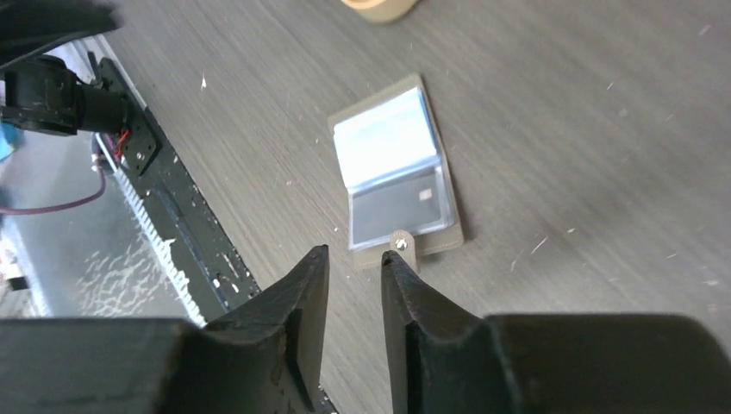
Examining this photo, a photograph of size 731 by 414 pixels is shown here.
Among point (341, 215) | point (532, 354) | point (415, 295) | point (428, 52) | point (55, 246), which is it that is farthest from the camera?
point (55, 246)

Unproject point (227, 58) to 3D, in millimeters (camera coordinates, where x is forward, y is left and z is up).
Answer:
(455, 164, 188)

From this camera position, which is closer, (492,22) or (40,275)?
(492,22)

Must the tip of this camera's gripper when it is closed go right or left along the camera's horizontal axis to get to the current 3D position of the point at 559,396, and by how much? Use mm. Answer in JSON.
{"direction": "right", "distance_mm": 19}

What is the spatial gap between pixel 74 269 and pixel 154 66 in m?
0.39

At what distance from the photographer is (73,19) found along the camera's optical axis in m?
0.16

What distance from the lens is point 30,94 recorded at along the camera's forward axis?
0.43 m

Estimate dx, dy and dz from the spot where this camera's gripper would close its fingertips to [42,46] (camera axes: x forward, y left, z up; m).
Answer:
(0.018, 0.142, 0.093)

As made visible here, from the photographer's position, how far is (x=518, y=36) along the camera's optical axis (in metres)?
0.29

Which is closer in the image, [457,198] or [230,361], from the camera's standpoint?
[230,361]

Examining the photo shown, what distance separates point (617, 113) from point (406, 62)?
175 millimetres

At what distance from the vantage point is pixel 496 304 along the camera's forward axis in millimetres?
309

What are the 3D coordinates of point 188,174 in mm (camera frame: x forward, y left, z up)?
(496, 231, 49)

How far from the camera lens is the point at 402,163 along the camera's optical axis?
332 millimetres

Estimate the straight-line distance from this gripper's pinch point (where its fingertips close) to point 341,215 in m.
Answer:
0.23

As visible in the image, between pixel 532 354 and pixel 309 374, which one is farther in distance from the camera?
pixel 309 374

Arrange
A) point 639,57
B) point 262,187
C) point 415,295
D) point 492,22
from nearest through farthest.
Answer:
point 415,295 < point 639,57 < point 492,22 < point 262,187

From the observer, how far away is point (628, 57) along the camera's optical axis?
260 mm

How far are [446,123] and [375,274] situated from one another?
0.510ft

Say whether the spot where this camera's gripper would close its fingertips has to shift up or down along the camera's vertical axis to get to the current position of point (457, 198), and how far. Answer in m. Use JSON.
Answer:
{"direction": "up", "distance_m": 0.029}

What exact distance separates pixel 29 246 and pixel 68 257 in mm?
156

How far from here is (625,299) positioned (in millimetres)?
265

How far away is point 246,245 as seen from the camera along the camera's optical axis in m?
0.45

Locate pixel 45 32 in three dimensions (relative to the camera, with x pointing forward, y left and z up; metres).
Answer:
(0.162, 0.138, 0.079)

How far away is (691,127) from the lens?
245 millimetres

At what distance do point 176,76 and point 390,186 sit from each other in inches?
14.17

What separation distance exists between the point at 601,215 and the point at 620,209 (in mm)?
12
